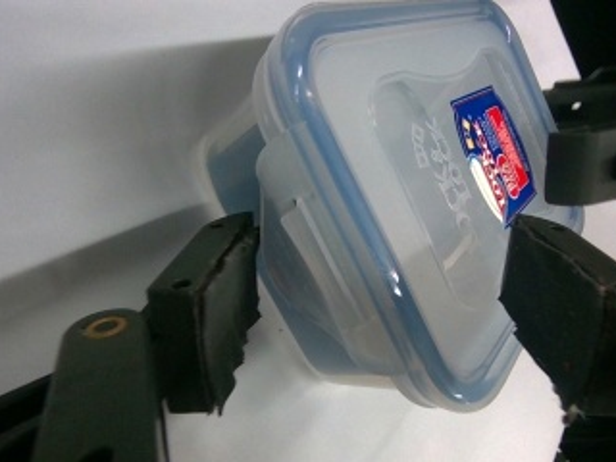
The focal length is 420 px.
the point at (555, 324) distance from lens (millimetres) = 72
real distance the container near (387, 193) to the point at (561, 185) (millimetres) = 75
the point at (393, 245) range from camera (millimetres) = 81
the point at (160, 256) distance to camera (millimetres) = 103
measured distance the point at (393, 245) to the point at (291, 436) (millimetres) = 65
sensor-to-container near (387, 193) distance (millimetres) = 82
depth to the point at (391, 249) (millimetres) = 79
